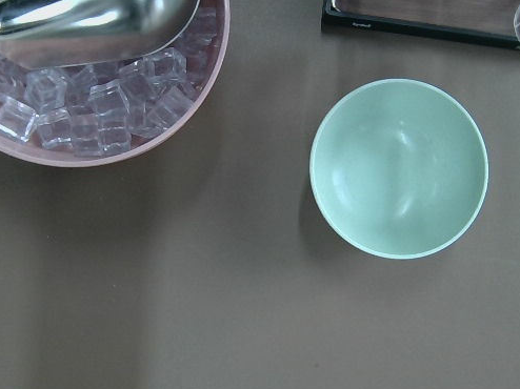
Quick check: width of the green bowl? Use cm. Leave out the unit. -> 13.3
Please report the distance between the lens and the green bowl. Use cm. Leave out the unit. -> 40.8
